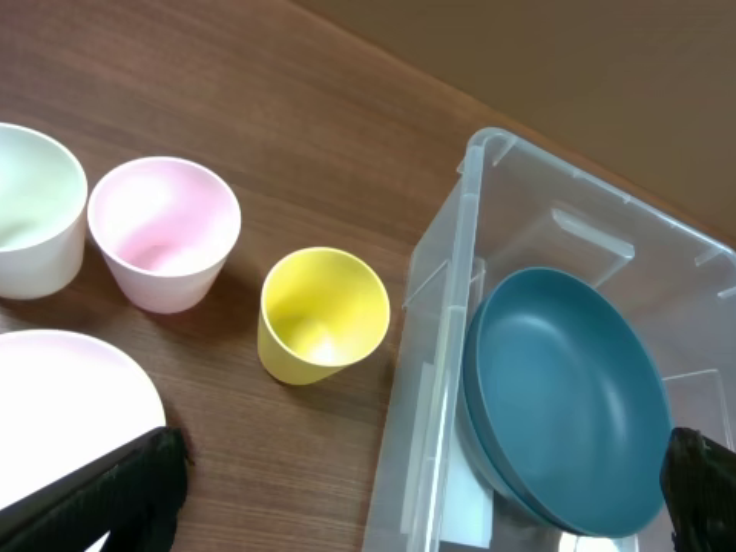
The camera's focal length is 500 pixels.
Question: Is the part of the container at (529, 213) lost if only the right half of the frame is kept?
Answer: No

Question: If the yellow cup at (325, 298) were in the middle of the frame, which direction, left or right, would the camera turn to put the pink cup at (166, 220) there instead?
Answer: Left

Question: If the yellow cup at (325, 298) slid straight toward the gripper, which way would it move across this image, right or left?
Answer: Right

